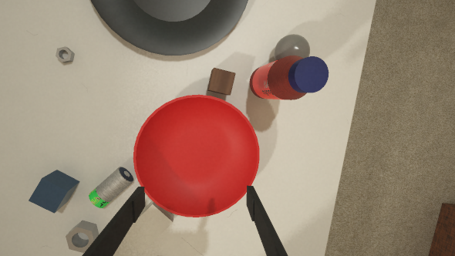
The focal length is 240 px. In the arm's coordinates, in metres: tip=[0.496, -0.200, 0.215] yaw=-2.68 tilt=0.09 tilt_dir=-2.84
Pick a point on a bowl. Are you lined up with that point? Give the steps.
Bowl: at (196, 156)
Where the gripper would land: (192, 149)
Gap right in the picture ≈ 0.004 m
Gap up in the picture ≈ -0.010 m
Picture right, in the arm's axes = (cos(yaw), sin(yaw)) = (cos(-2.68), sin(-2.68)) = (-0.895, -0.445)
Picture up, in the arm's axes = (-sin(yaw), cos(yaw)) = (0.445, -0.895)
Move = gap right · picture right + gap up · picture up = 0.004 · (-0.895, -0.445) + (-0.010) · (0.445, -0.895) = (-0.008, 0.007) m
Goal = tip + move = (0.496, -0.200) + (-0.008, 0.007) = (0.488, -0.193) m
Distance to move = √((-0.008)² + 0.007²) = 0.011 m
Lined up (within 0.02 m)? 0.011 < 0.02, so yes
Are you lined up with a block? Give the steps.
Block: at (221, 82)
Where the gripper would land: (192, 149)
Gap right in the picture ≈ 0.035 m
Gap up in the picture ≈ 0.086 m
Picture right, in the arm's axes = (cos(yaw), sin(yaw)) = (cos(-2.68), sin(-2.68)) = (-0.895, -0.445)
Picture up, in the arm's axes = (-sin(yaw), cos(yaw)) = (0.445, -0.895)
Move = gap right · picture right + gap up · picture up = 0.035 · (-0.895, -0.445) + 0.086 · (0.445, -0.895) = (0.007, -0.093) m
Goal = tip + move = (0.496, -0.200) + (0.007, -0.093) = (0.503, -0.293) m
Distance to move = √(0.007² + (-0.093)²) = 0.093 m
Lined up (within 0.02 m)? 0.093 ≥ 0.02, so no
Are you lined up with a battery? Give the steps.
Battery: at (111, 187)
Where the gripper would land: (192, 149)
Gap right in the picture ≈ -0.101 m
Gap up in the picture ≈ -0.040 m
Picture right, in the arm's axes = (cos(yaw), sin(yaw)) = (cos(-2.68), sin(-2.68)) = (-0.895, -0.445)
Picture up, in the arm's axes = (-sin(yaw), cos(yaw)) = (0.445, -0.895)
Move = gap right · picture right + gap up · picture up = -0.101 · (-0.895, -0.445) + (-0.040) · (0.445, -0.895) = (0.073, 0.081) m
Goal = tip + move = (0.496, -0.200) + (0.073, 0.081) = (0.569, -0.119) m
Distance to move = √(0.073² + 0.081²) = 0.109 m
Lined up (within 0.02 m)? 0.109 ≥ 0.02, so no
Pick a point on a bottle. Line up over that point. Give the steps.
Bottle: at (289, 78)
Where the gripper would land: (192, 149)
Gap right in the picture ≈ 0.084 m
Gap up in the picture ≈ 0.086 m
Picture right, in the arm's axes = (cos(yaw), sin(yaw)) = (cos(-2.68), sin(-2.68)) = (-0.895, -0.445)
Picture up, in the arm's axes = (-sin(yaw), cos(yaw)) = (0.445, -0.895)
Move = gap right · picture right + gap up · picture up = 0.084 · (-0.895, -0.445) + 0.086 · (0.445, -0.895) = (-0.037, -0.114) m
Goal = tip + move = (0.496, -0.200) + (-0.037, -0.114) = (0.459, -0.314) m
Distance to move = √((-0.037)² + (-0.114)²) = 0.120 m
Lined up before the move (within 0.02 m)? 0.120 ≥ 0.02, so no
